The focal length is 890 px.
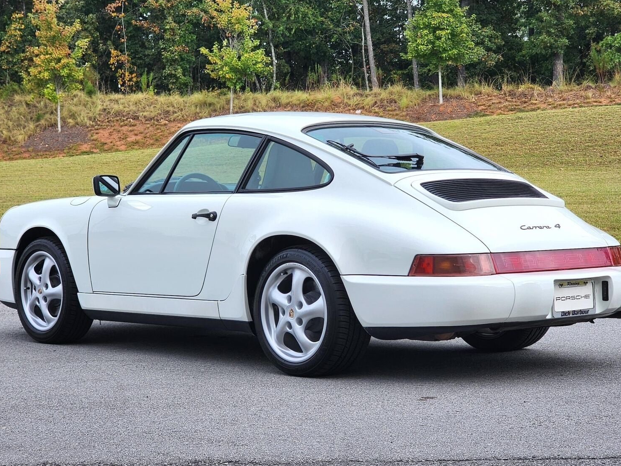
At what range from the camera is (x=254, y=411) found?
442 centimetres

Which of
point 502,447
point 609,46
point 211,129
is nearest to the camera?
point 502,447

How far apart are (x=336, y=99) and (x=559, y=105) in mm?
10810

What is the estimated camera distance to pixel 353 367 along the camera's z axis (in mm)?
5503

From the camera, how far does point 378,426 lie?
13.4 ft

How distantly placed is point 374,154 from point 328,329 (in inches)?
46.1

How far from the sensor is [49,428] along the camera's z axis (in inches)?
163

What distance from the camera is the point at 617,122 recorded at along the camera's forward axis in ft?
101

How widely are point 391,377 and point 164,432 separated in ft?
5.35

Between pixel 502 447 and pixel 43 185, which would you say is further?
pixel 43 185

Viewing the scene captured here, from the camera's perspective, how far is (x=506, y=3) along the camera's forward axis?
60.0 metres

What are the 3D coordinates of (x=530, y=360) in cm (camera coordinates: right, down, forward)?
(142, 82, 571)

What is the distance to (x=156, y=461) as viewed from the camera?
358 centimetres

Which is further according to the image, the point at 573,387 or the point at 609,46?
the point at 609,46

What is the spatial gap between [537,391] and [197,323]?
2.12 metres

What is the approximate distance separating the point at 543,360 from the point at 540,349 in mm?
431

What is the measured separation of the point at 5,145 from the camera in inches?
1624

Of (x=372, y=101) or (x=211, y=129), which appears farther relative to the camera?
(x=372, y=101)

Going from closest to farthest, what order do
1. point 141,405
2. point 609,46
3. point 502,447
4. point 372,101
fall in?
1. point 502,447
2. point 141,405
3. point 372,101
4. point 609,46

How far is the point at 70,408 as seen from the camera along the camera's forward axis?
453 cm

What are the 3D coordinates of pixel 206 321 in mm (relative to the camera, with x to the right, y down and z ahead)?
(-649, 551, 5540)

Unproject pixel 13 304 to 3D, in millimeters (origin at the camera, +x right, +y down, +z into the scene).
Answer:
(-2269, 549, 6795)

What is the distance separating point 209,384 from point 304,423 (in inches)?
43.5
